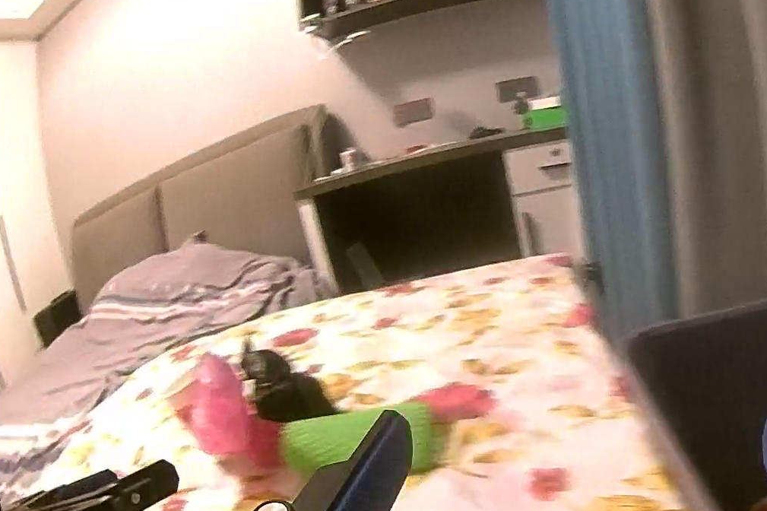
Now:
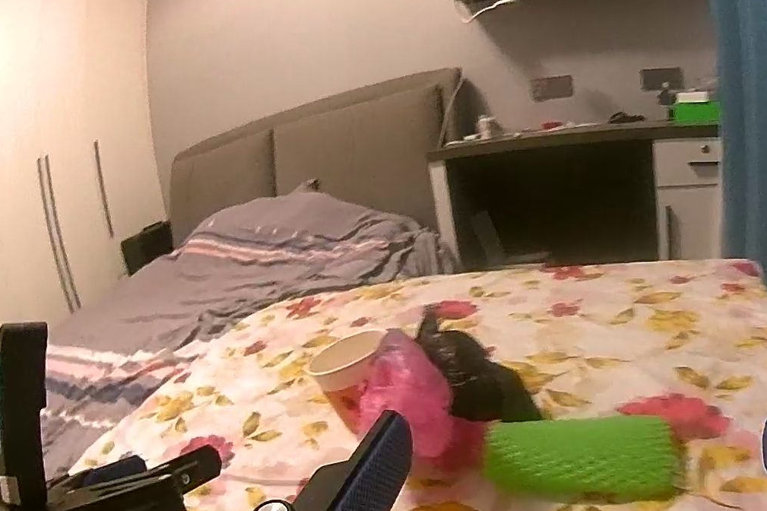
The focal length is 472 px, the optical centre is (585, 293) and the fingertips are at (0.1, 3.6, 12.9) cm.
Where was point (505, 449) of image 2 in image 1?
[301, 443]
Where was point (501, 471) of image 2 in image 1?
[295, 460]
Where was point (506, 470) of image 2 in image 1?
[298, 458]
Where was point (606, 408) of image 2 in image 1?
[395, 403]
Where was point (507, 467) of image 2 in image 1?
[298, 455]
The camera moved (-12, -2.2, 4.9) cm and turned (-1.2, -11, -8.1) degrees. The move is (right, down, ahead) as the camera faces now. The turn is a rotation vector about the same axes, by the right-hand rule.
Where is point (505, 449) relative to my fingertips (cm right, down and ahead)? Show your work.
Same point in image 1: (301, 443)
Lens distortion: too large to triangulate
Depth by eye ≈ 28.3 cm
Right of the camera ≈ -5.1 cm
Down from the camera ≈ 9.9 cm
From the fingertips = (right, down, depth) - fingertips = (-5.1, 9.9, 28.3) - (0.1, 3.6, 12.9) = (-5.2, 6.3, 15.4) cm
Would closing now pinch that exact spot? no
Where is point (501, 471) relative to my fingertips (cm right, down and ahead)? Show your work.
Same point in image 1: (295, 460)
Lens distortion: too large to triangulate
Depth by eye ≈ 27.9 cm
Right of the camera ≈ -5.3 cm
Down from the camera ≈ 11.2 cm
From the fingertips = (right, down, depth) - fingertips = (-5.3, 11.2, 27.9) - (0.1, 3.6, 12.9) = (-5.4, 7.6, 15.0) cm
Would closing now pinch that exact spot? no
